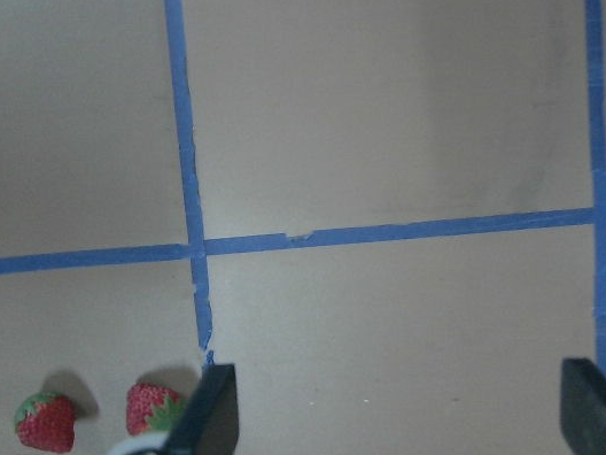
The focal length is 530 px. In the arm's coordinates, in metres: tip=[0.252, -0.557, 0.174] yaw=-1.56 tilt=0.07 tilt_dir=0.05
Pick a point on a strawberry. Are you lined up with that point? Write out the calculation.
Strawberry: pixel (46, 415)
Spot straight below the gripper: (379, 268)
Gap right in the picture ≈ -0.195 m
Gap up in the picture ≈ -0.078 m
Picture right, in the arm's axes = (cos(yaw), sin(yaw)) = (cos(-1.56), sin(-1.56)) = (0.011, -1.000)
Picture up, in the arm's axes = (-sin(yaw), cos(yaw)) = (1.000, 0.011)
Move = gap right * picture right + gap up * picture up = -0.195 * (0.011, -1.000) + (-0.078) * (1.000, 0.011) = (-0.080, 0.194) m
Goal = tip + move = (0.252, -0.557) + (-0.080, 0.194) = (0.172, -0.363) m
Length of the move = sqrt((-0.080)^2 + 0.194^2) = 0.210 m
Lined up (within 0.02 m)? 0.210 >= 0.02, so no
